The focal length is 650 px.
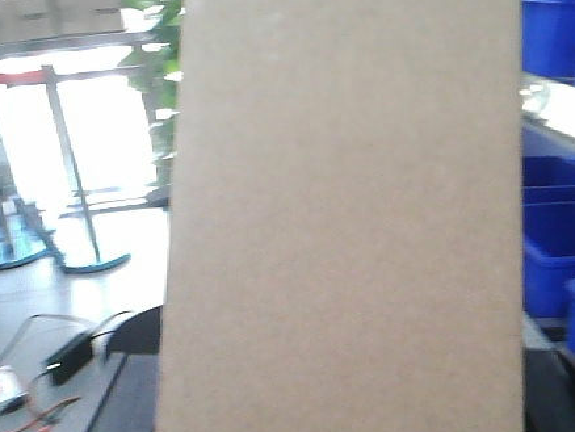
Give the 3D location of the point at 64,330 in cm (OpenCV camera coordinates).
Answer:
(-81.8, 42.2, 242.2)

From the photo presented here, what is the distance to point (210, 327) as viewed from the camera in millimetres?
80

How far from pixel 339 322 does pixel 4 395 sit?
2.25 m

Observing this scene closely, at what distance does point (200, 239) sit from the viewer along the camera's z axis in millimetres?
82

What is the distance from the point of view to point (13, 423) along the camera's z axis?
1946mm

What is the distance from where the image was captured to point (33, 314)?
257.7cm

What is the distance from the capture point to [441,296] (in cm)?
7.9

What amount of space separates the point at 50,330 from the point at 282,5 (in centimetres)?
255.1

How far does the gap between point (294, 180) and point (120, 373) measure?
0.134 feet

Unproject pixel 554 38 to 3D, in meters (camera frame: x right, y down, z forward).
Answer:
(0.486, -0.324, 1.141)

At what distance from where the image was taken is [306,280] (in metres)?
0.08

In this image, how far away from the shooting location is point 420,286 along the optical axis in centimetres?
7.9

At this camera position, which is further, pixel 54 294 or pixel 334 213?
pixel 54 294

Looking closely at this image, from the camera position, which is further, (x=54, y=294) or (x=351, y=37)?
(x=54, y=294)

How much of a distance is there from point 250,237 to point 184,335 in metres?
0.01

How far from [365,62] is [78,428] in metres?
0.06

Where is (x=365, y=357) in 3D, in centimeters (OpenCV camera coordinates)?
(1.0, 1.7, 7.8)

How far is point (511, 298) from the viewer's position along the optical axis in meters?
0.08

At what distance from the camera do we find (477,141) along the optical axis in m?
0.08

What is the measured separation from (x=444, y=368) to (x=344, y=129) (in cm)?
3.2
